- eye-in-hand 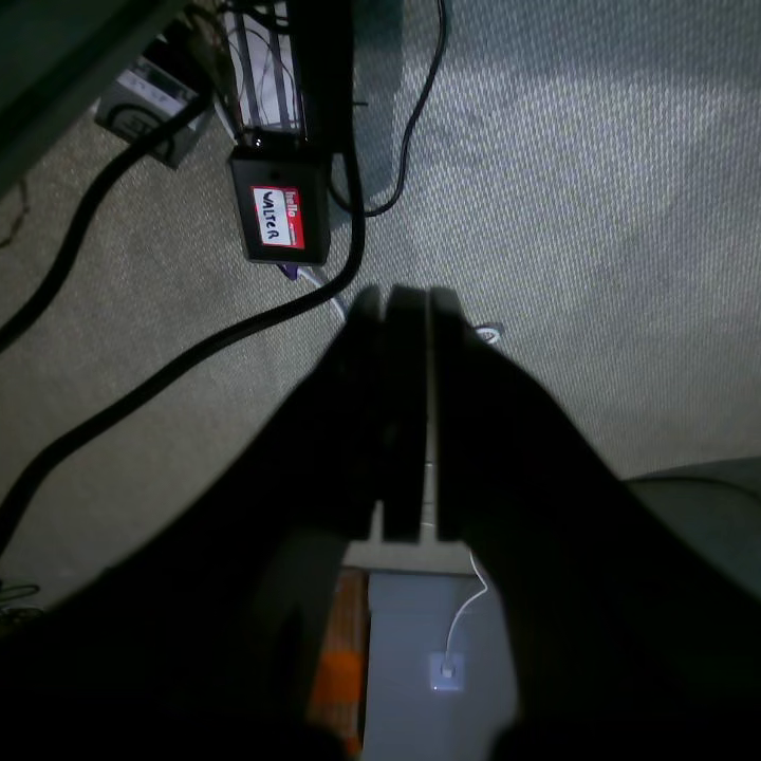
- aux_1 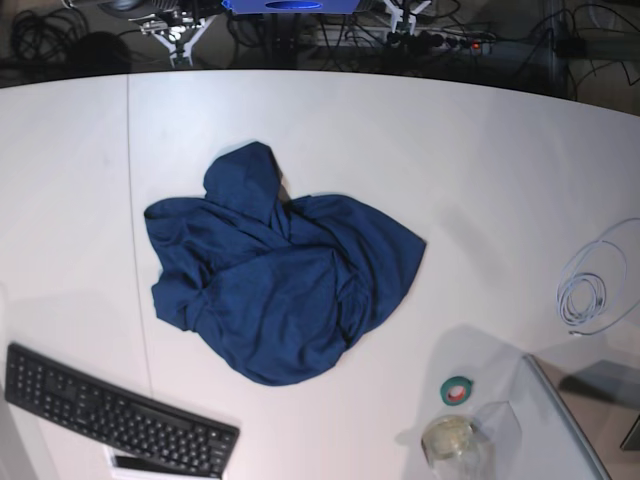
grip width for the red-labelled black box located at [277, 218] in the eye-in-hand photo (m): 0.095
